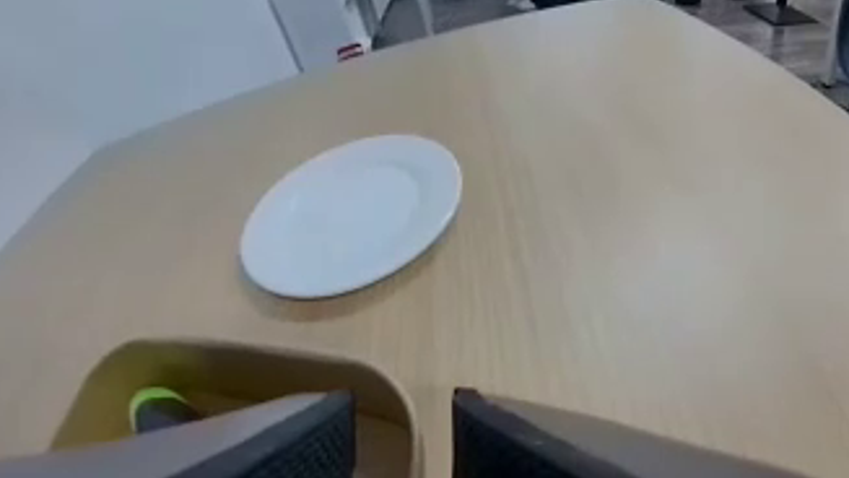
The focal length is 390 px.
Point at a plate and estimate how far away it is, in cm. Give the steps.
Pixel: (351, 214)
Endpoints: (242, 270), (456, 164)
Size in the image = √((456 - 242)² + (270 - 164)²) = 239 px
True size ≈ 15.1 cm
Distance from the camera = focal length × true size / size in the image = 390 × 15.1 / 239 = 24.6 cm
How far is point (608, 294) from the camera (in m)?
0.16
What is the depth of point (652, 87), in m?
0.28
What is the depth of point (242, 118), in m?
0.48
